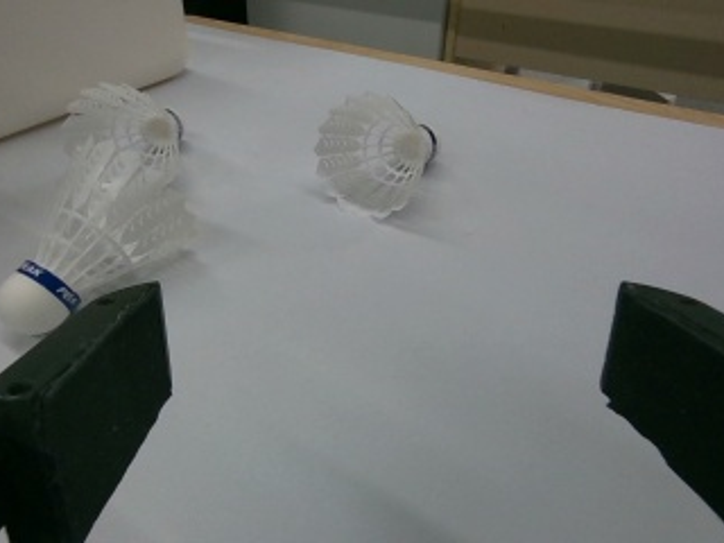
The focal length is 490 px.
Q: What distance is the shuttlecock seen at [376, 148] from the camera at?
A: 25.8cm
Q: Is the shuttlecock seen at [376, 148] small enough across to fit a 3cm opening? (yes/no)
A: No
